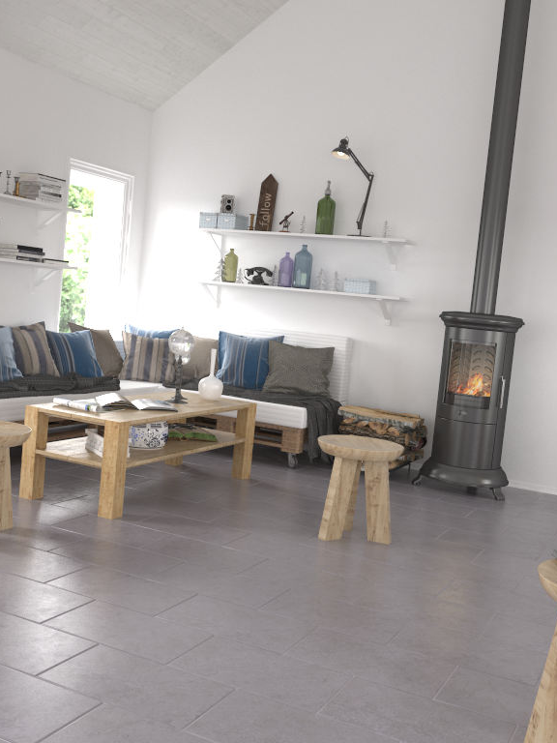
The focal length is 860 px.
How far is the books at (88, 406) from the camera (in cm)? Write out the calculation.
Edges: (53, 402), (123, 408)
Real size ≈ 37.5 cm
Size in the image = √((123 - 53)² + (408 - 402)²) = 70 px
Depth = focal length × real size / size in the image = 860 × 37.5 / 70 = 460.7 cm
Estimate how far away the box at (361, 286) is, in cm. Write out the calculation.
Edges: (343, 285), (376, 287)
Real size ≈ 24.1 cm
Size in the image = √((376 - 343)² + (287 - 285)²) = 33 px
Depth = focal length × real size / size in the image = 860 × 24.1 / 33 = 628.1 cm
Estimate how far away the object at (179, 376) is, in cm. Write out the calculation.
Edges: (179, 354), (179, 403)
Real size ≈ 30.3 cm
Size in the image = 403 - 354 = 49 px
Depth = focal length × real size / size in the image = 860 × 30.3 / 49 = 531.8 cm
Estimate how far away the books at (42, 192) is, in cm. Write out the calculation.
Edges: (20, 190), (61, 197)
Real size ≈ 29.3 cm
Size in the image = √((61 - 20)² + (197 - 190)²) = 42 px
Depth = focal length × real size / size in the image = 860 × 29.3 / 42 = 600.0 cm
